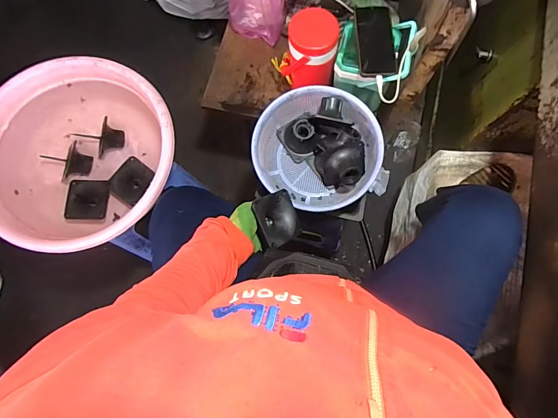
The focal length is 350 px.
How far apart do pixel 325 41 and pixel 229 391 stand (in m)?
0.703

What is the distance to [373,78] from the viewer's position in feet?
2.382

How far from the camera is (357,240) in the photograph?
124.7 centimetres

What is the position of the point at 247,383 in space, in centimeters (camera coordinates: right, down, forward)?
(-1.8, 10.1, 20.3)

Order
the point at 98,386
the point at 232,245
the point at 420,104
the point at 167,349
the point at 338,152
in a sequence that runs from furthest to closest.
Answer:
the point at 420,104 → the point at 338,152 → the point at 232,245 → the point at 167,349 → the point at 98,386

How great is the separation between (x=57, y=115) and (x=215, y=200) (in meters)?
0.518

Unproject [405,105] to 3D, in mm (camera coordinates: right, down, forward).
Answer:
(295, -239, 801)

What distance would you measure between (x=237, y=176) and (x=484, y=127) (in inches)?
30.43

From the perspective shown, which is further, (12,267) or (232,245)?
(12,267)

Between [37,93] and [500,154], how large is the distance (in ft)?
3.733

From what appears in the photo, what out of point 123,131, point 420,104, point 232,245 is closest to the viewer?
point 232,245

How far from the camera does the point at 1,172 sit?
2.745 feet

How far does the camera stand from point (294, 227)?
662 millimetres

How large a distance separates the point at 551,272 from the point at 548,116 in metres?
0.266

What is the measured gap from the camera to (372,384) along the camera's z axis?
0.733 feet

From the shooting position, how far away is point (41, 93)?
2.819 ft

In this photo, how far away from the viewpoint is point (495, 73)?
0.819 meters

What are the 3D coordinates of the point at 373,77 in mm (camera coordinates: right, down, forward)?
(197, -273, 724)

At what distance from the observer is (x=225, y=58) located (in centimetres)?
95.3

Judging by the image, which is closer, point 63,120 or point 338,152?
point 338,152

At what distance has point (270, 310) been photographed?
0.271m

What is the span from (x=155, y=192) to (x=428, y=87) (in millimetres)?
1061

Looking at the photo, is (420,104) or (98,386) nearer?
(98,386)
